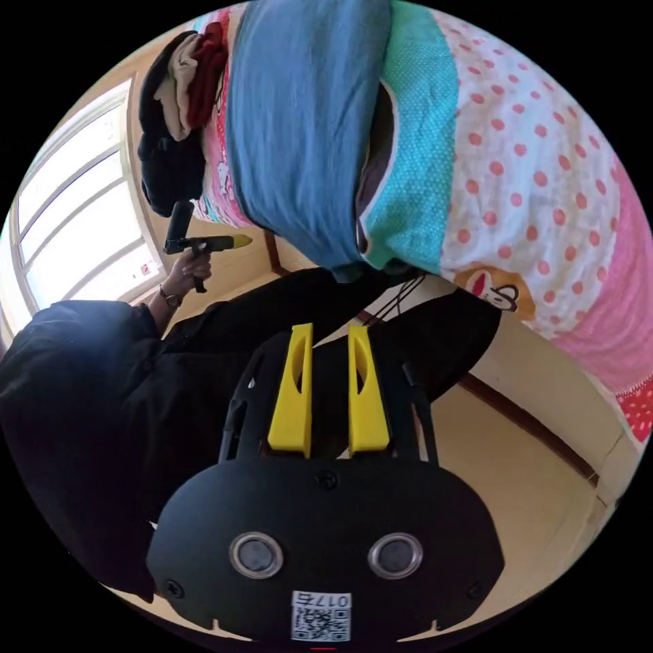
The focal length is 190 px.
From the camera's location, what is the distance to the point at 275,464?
47 mm

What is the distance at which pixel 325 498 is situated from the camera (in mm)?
39

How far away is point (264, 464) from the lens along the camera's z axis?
4.7cm

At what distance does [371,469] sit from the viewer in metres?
0.046

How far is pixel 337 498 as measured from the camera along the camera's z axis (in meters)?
0.039

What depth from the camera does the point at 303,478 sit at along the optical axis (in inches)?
1.73

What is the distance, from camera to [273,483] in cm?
4.2

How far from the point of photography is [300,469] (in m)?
0.046
